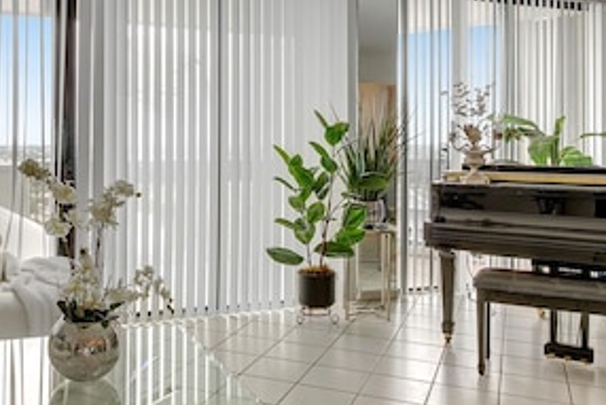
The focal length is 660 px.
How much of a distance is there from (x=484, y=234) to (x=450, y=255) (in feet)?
0.86

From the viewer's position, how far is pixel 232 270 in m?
4.87

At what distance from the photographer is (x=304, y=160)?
16.5 ft

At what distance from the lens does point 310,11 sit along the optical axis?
16.4 feet

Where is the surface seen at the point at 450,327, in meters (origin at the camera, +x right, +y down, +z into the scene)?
(0.86, 0.74, 4.19)

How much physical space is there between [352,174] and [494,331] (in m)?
1.39

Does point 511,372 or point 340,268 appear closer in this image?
point 511,372

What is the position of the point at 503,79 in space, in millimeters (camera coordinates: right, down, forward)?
(1672, -1058, 5792)

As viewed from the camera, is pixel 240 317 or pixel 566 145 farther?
pixel 566 145

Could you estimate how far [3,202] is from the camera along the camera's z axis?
13.3 ft

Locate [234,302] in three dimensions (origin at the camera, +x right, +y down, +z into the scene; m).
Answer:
(-0.52, 0.72, 4.89)

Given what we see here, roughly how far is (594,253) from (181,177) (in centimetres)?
258

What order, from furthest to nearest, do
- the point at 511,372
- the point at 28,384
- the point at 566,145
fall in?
the point at 566,145, the point at 511,372, the point at 28,384

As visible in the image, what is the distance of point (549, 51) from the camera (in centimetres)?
603

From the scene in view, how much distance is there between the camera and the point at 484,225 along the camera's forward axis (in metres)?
4.00

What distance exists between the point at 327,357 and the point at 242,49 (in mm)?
2231

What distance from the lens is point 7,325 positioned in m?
3.15

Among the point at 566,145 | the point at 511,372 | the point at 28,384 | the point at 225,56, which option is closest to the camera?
the point at 28,384

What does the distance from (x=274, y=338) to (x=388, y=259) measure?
3.69 ft

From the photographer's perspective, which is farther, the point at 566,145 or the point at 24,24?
the point at 566,145

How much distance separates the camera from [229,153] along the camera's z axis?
4788 mm

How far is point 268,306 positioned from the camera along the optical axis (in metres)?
5.01

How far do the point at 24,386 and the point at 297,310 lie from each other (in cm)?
289
